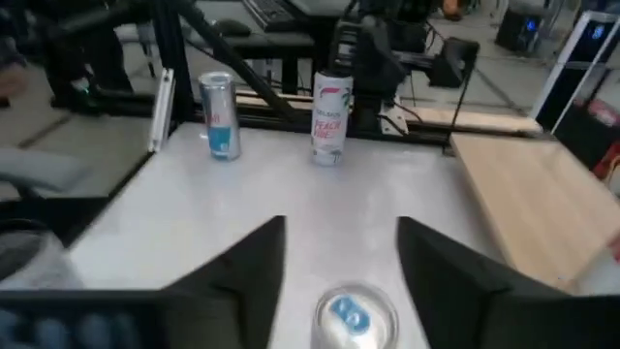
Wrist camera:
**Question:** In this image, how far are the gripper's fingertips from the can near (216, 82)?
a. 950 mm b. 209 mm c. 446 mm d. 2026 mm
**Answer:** c

